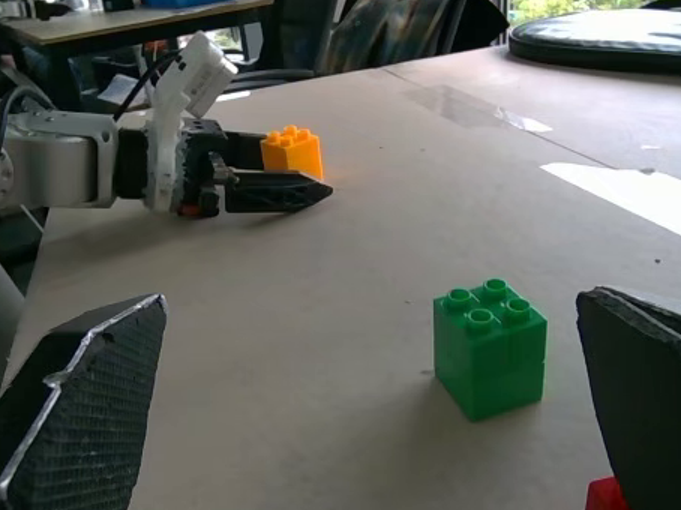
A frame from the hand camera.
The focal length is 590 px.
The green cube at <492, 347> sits 21.6 centimeters from the camera.
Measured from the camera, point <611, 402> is 9.0 centimeters away.
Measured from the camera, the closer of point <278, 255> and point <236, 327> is point <236, 327>.
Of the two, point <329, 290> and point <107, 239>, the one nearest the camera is point <329, 290>.
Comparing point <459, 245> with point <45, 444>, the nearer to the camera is point <45, 444>.
